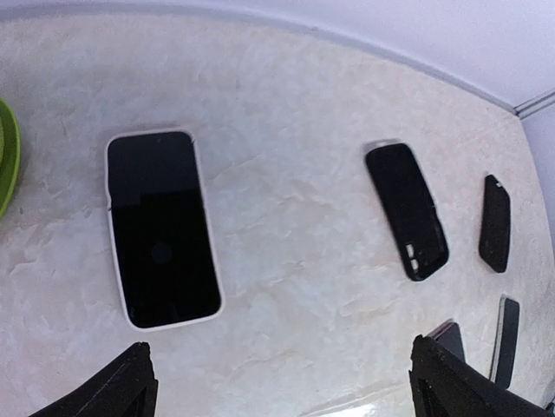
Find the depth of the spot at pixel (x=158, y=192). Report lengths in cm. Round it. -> I'd estimate 22 cm.
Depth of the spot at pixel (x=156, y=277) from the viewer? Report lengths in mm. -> I'd say 204 mm.
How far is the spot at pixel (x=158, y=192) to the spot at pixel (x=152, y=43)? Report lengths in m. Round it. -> They're about 0.16 m apart.
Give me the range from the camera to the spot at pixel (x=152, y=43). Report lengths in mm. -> Approximately 256 mm.
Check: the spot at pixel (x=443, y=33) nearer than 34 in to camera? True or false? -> True.
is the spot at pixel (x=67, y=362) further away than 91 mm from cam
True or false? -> True.
